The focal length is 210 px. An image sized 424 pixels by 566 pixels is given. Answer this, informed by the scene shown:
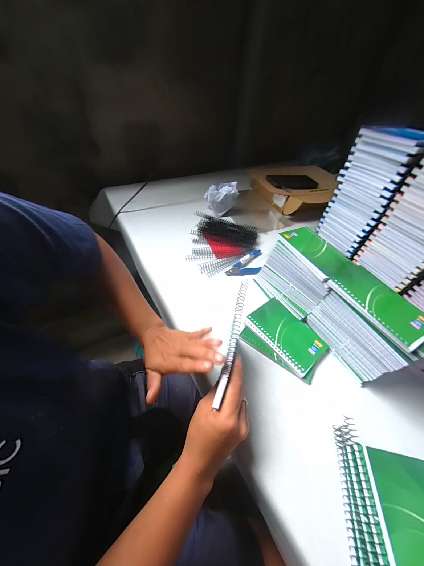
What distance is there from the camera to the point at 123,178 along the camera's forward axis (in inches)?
33.09

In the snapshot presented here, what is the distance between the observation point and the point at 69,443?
20.2 cm

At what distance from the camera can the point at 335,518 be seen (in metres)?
0.229

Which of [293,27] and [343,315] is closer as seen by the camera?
[343,315]

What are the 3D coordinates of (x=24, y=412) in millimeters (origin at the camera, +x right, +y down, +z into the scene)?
(-158, 109, 172)

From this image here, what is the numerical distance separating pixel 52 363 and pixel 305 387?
1.107ft

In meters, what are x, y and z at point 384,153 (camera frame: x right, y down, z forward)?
(0.252, -0.189, 0.299)

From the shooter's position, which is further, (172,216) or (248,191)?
(248,191)

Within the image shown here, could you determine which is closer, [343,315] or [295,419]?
[295,419]

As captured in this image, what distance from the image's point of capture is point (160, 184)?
747 mm

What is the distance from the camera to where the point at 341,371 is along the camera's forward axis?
0.344m

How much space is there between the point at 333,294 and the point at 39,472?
406 millimetres

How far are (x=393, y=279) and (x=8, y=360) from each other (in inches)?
19.64

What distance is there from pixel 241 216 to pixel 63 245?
0.531 metres

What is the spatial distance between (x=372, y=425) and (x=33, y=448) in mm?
406

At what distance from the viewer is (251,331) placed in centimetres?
37.2

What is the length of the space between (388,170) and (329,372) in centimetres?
32.3

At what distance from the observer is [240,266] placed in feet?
1.603

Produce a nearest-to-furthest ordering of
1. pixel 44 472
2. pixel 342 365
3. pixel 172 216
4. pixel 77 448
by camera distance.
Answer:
pixel 44 472, pixel 77 448, pixel 342 365, pixel 172 216

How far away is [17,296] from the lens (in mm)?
183

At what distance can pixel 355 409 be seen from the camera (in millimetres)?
308

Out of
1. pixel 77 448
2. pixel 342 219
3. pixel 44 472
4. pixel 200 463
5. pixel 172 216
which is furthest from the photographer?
pixel 172 216

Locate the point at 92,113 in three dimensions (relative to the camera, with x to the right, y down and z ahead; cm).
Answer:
(-38.6, -54.4, 66.1)
